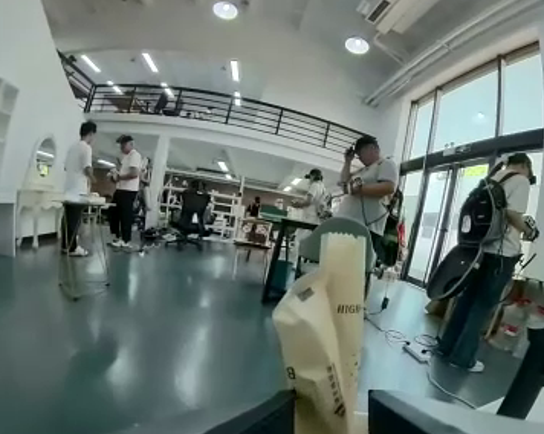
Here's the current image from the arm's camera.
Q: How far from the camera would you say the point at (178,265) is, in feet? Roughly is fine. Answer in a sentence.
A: The point at (178,265) sits 10 ft from the camera.
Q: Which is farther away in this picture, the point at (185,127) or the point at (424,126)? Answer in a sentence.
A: Comparing the point at (424,126) and the point at (185,127), the more distant object is the point at (185,127).
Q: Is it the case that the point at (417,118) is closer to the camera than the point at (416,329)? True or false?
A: false
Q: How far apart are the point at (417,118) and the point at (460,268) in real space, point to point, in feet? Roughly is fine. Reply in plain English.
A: Straight-line distance, the point at (417,118) to the point at (460,268): 17 ft.
